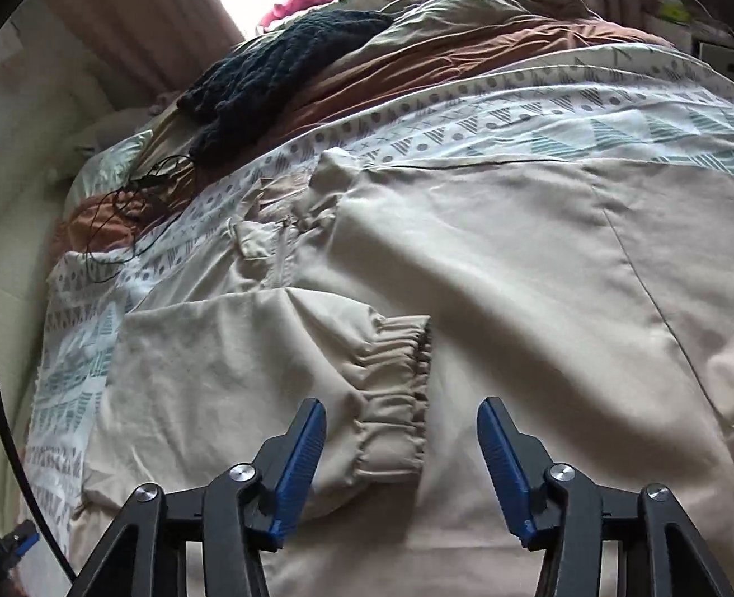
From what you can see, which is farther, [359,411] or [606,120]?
[606,120]

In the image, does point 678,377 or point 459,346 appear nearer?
point 678,377

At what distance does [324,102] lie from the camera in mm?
559

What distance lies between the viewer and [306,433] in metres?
0.098

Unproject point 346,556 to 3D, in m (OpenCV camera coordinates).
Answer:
(-0.016, 0.151, 0.162)

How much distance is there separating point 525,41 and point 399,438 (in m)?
0.659

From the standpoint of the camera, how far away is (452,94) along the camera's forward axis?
42.9 cm

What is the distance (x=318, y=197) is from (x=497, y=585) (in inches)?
14.88

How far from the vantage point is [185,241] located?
1.710 feet

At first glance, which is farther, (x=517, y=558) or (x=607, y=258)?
(x=607, y=258)

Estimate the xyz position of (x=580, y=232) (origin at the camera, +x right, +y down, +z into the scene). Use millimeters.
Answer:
(167, -55, 233)

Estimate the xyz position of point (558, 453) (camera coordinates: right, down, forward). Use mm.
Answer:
(103, 84, 154)

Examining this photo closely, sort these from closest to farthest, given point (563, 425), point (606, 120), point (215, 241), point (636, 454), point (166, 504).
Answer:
point (166, 504)
point (636, 454)
point (563, 425)
point (606, 120)
point (215, 241)

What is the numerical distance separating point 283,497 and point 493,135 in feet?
1.311

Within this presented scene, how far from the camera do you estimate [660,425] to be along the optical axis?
0.124 meters

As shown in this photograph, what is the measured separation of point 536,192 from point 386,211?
138mm

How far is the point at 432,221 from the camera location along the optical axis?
0.297m

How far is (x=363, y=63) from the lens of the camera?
22.22 inches

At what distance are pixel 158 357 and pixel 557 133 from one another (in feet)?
1.748

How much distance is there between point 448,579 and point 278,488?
0.134m

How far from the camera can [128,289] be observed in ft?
1.650

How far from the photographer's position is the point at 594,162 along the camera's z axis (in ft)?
0.868

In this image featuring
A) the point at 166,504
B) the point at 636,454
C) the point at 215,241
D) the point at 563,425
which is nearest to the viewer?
the point at 166,504
